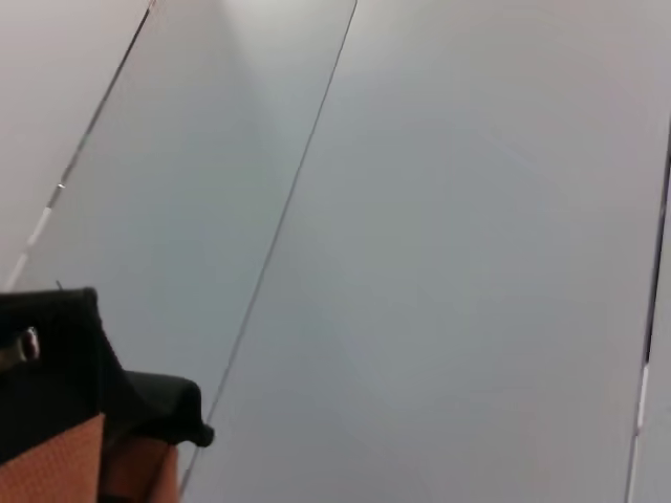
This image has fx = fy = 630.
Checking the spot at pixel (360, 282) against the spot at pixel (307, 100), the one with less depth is the spot at pixel (360, 282).
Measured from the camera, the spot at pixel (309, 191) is 77.6 cm away.
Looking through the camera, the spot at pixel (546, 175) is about 65.8 cm away.
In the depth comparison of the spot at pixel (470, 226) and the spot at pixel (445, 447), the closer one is the spot at pixel (445, 447).
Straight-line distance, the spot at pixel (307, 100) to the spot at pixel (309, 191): 14.7 cm.
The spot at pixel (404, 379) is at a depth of 62.0 cm.
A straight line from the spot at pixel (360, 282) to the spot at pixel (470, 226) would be 13.2 cm long.
